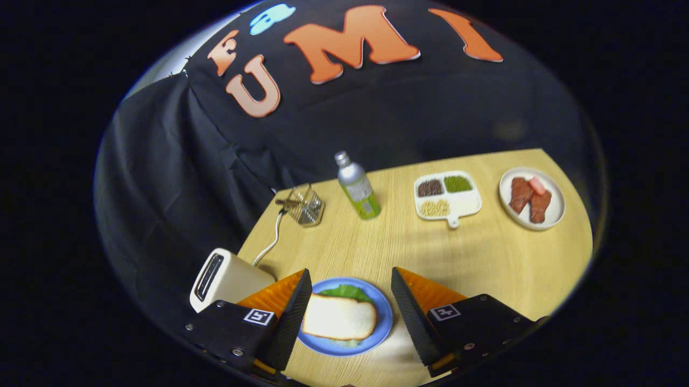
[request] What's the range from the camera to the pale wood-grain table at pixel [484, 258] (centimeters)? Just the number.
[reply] 23.2
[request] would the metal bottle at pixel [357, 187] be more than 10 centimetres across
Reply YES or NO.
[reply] NO.
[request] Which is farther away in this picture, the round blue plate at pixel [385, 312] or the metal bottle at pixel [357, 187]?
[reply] metal bottle
